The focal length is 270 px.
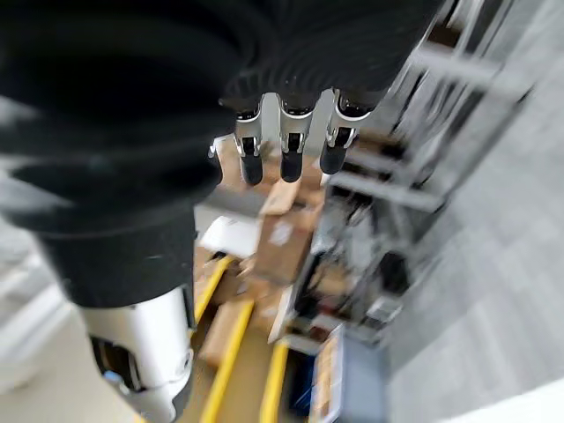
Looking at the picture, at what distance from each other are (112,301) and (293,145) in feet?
0.379

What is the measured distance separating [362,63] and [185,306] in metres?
0.126

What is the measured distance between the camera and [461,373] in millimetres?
931

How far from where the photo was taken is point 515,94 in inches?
40.89

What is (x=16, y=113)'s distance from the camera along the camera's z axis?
0.039 meters

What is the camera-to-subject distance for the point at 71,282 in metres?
0.068

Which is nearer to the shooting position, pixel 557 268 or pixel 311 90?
pixel 311 90

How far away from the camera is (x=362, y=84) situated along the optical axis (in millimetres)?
71

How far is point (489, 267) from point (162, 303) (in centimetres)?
117.6

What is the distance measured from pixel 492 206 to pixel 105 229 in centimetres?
129.2

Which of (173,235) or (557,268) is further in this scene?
(557,268)

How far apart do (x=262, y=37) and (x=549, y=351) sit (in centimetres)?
104.1

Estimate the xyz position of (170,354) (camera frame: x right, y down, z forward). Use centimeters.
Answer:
(-5.5, 7.1, 14.3)

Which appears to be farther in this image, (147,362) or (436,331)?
(436,331)

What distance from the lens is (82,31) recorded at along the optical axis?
0.036 meters

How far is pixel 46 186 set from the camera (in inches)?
1.99

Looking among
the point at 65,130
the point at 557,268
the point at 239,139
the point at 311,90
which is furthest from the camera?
the point at 557,268

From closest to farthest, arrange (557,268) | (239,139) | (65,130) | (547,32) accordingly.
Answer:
(65,130)
(239,139)
(557,268)
(547,32)

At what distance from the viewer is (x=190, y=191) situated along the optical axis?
63mm

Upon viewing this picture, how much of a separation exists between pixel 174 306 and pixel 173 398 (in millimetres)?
97

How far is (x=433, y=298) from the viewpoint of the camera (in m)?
1.193

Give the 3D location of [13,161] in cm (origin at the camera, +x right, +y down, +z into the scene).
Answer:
(-4.6, -1.1, 4.7)

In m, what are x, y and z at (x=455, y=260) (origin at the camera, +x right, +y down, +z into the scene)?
(0.768, 0.160, 1.126)
